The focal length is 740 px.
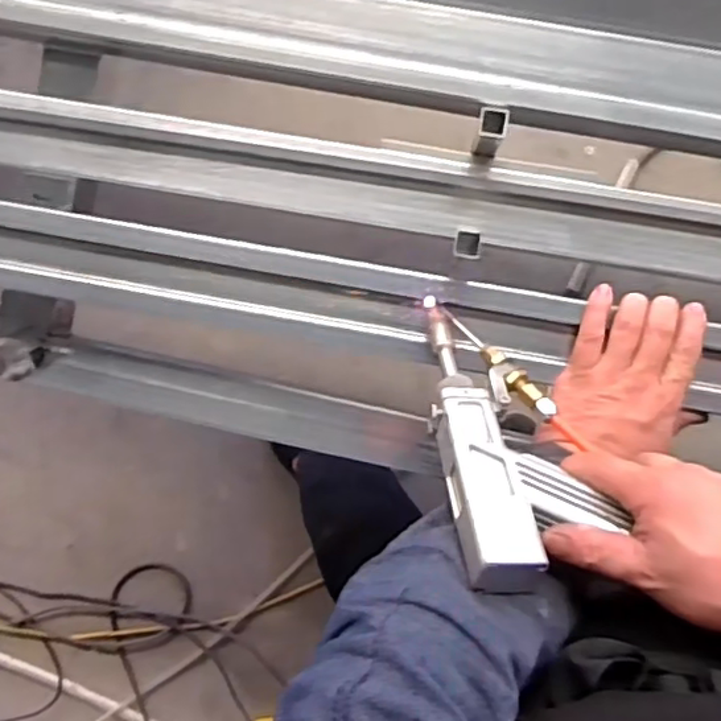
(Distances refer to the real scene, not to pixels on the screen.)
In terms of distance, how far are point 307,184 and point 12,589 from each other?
1.232m

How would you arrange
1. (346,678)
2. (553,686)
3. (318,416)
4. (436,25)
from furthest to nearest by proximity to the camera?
1. (318,416)
2. (436,25)
3. (553,686)
4. (346,678)

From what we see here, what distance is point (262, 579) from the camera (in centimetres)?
145.4

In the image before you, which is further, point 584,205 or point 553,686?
point 584,205

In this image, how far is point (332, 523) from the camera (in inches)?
40.32

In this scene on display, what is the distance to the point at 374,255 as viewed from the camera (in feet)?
3.120

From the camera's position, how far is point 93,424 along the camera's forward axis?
1455 millimetres

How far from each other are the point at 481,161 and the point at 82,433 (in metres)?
1.116

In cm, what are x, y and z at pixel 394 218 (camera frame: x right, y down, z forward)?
(2.8, -11.6, 60.6)

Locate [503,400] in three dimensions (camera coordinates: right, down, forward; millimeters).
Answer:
(98, 28, 506)

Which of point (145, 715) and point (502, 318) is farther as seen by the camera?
point (145, 715)

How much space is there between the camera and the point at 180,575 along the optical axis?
144.6 cm

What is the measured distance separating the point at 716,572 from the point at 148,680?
1.351 m

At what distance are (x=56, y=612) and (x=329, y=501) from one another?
0.771 m

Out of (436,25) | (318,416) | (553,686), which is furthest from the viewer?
(318,416)

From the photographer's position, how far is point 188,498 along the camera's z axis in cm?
143.2

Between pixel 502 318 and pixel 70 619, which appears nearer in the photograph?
pixel 502 318

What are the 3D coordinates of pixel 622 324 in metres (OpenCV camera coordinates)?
(0.197, -0.027, 0.557)

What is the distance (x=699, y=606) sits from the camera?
37.8 cm

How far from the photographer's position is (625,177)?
137.0 cm

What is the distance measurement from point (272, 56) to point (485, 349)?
282 mm

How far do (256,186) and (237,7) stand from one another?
140 millimetres

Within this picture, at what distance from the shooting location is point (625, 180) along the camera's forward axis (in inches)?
53.96
